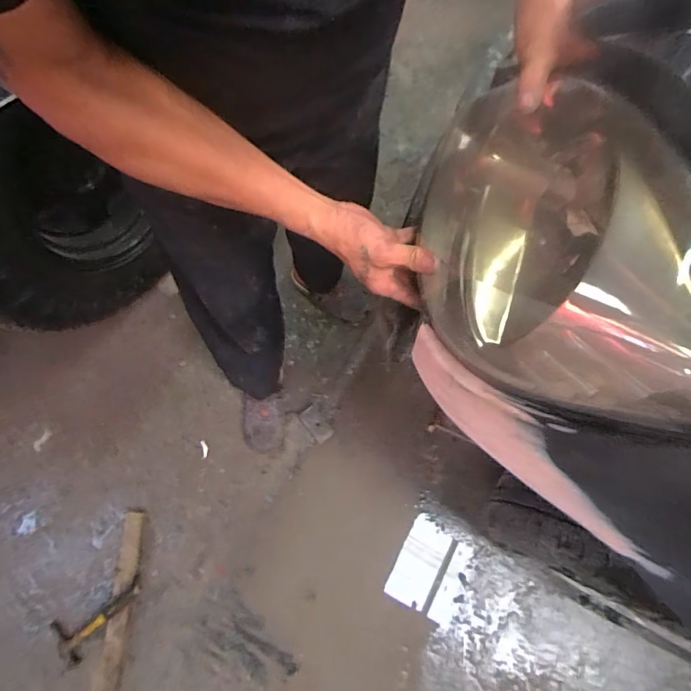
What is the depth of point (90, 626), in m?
0.98
